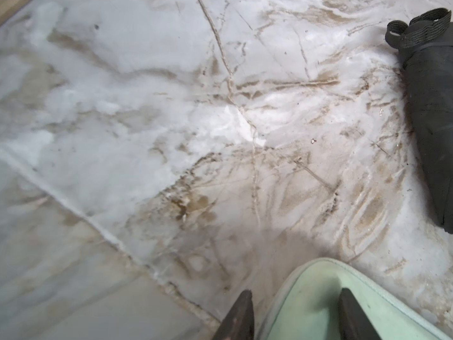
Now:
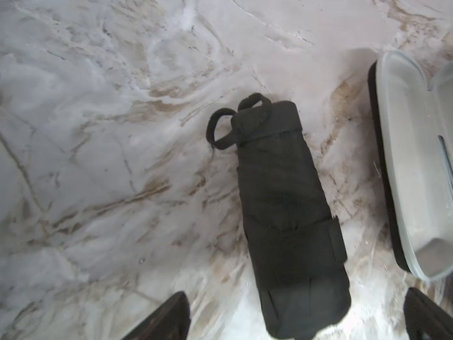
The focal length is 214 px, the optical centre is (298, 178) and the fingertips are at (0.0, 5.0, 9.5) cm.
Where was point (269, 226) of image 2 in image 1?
out of view
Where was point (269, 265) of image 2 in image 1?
out of view
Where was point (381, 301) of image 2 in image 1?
out of view
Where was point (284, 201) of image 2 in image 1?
out of view
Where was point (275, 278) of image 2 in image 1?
out of view
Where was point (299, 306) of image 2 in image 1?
out of view
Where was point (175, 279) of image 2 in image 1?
[343, 167]
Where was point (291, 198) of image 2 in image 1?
out of view
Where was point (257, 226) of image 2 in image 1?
[447, 117]
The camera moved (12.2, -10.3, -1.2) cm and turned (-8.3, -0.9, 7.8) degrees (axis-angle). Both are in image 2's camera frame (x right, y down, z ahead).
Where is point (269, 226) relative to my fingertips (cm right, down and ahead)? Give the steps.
In image 1: out of view, so can't triangulate
Depth: about 14.5 cm
Right of the camera: about -1.9 cm
Down from the camera: about 3.1 cm
Offset = (right, down, depth) - fingertips = (-1.9, 3.1, 14.5) - (0.0, 5.0, 9.5) = (-1.9, -1.9, 5.0) cm
Between the fingers? no
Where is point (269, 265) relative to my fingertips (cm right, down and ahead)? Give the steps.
In image 1: out of view, so can't triangulate
Depth: about 14.2 cm
Right of the camera: about -1.9 cm
Down from the camera: about 5.3 cm
Offset = (right, down, depth) - fingertips = (-1.9, 5.3, 14.2) - (0.0, 5.0, 9.5) = (-1.9, 0.3, 4.7) cm
Between the fingers? no
